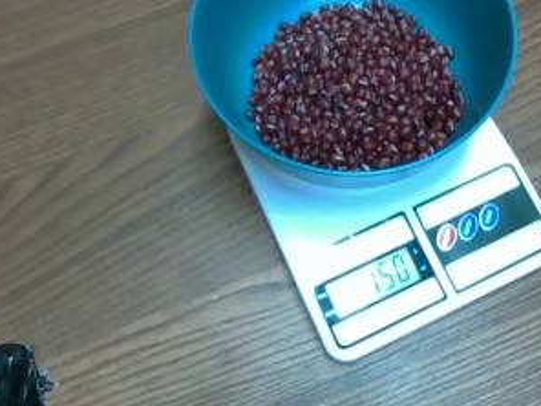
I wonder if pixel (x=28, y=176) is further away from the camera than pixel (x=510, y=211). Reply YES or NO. YES
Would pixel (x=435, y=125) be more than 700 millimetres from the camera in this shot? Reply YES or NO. NO
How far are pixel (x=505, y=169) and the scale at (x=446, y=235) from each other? ~56 millimetres
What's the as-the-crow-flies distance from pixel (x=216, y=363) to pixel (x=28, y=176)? ~174 millimetres
